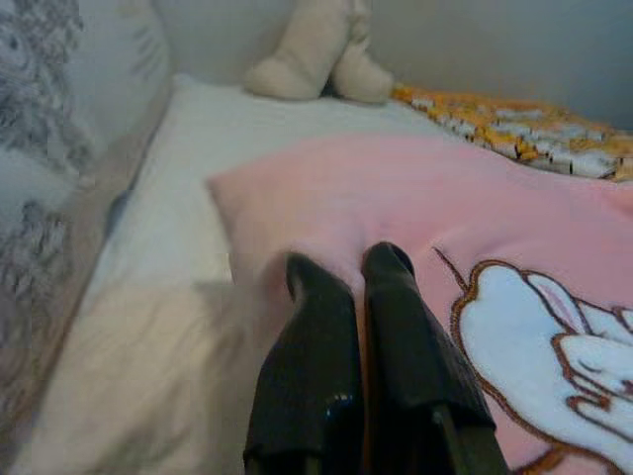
| closer: pixel (314, 49) or pixel (610, 174) | pixel (610, 174) |
| depth to pixel (94, 189) | 37.0 cm |
| pixel (116, 188) or pixel (361, 237) farther away | pixel (116, 188) |
| pixel (166, 108) observed depth | 87.1 cm |
| pixel (559, 265) → pixel (314, 49) length | 109.8 cm |
